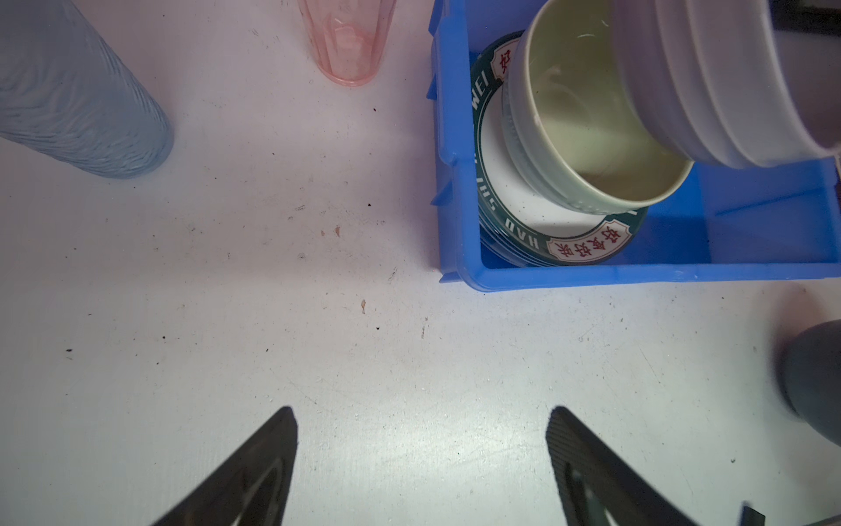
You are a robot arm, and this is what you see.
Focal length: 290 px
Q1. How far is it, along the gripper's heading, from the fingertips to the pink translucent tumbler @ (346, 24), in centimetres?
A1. 19 centimetres.

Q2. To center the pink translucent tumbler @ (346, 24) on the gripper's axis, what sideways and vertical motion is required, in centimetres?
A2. 5 centimetres left; 13 centimetres up.

